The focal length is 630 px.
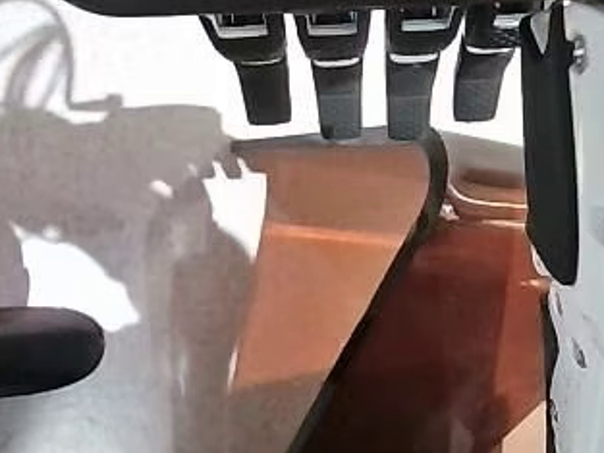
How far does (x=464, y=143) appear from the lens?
24.6 centimetres

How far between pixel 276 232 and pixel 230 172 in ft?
0.23

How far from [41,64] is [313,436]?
37.8 centimetres

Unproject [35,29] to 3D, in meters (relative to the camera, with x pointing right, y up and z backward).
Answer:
(-0.218, 0.163, -0.524)

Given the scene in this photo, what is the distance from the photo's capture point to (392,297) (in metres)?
0.27

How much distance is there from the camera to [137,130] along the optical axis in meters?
0.55

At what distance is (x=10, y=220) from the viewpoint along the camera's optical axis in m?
0.51

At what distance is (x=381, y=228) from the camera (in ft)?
2.05

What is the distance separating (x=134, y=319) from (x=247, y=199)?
0.459 ft

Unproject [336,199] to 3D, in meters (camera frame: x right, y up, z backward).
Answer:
(0.035, 0.027, -0.612)

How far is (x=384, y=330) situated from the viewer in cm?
28.8

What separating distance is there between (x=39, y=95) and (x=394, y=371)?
14.64 inches

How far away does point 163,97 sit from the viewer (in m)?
0.56

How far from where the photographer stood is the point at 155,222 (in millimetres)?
546

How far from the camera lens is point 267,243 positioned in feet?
1.91

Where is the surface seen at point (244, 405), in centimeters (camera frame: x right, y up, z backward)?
(-4.8, -15.4, -56.1)
